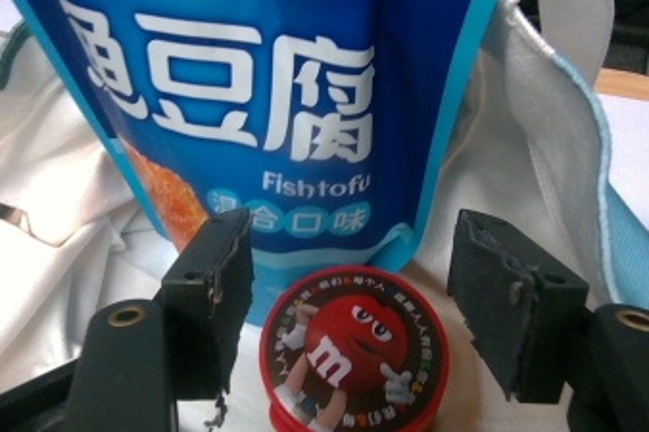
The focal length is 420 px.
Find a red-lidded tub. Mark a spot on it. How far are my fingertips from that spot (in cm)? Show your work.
Where the fingertips would meet: at (343, 246), depth ≈ 11.2 cm
Red-lidded tub: at (354, 358), depth ≈ 13.6 cm
Forward = object depth - fingertip depth = 13.6 - 11.2 = 2.4 cm
Right of the fingertips ≈ 0.6 cm
Down from the fingertips ≈ 3.8 cm
Total distance = √(forward² + right² + down²) = √(2.4² + 0.6² + 3.8²) = 4.5 cm
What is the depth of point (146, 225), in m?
0.272
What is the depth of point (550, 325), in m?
0.070
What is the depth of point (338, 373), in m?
0.134
